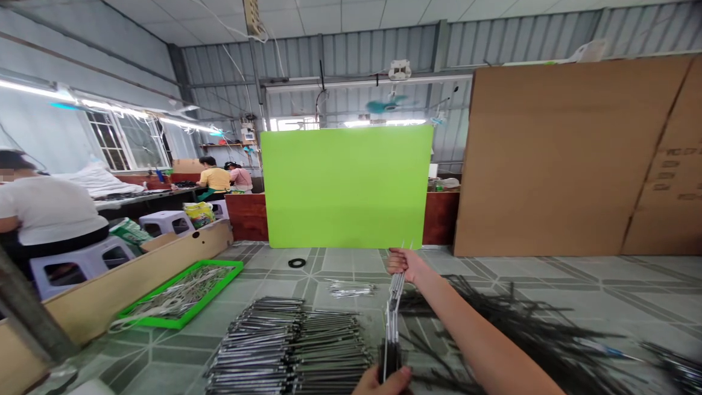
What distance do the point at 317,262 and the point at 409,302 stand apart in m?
0.32

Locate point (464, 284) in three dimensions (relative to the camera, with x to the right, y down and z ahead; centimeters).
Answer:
(32.0, 33.3, 57.8)

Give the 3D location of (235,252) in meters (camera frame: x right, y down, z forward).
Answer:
(-0.470, 0.300, 0.707)

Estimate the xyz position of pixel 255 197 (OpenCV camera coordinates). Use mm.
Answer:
(-391, 2, 726)

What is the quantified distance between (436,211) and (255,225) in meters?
0.75

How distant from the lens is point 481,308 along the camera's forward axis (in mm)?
466

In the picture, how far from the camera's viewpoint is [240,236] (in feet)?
2.63

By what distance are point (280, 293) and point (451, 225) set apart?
73.4 cm

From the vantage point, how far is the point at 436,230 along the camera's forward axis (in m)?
0.82

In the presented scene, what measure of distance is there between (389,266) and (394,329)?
14.0 cm

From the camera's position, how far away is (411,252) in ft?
1.44

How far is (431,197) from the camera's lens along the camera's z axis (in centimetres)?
76.3

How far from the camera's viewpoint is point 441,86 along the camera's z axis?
3847 mm

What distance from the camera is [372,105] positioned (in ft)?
4.14

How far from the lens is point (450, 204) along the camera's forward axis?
0.81 metres

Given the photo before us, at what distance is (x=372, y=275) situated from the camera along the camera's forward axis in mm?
598

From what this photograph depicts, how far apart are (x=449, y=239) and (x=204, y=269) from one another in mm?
955
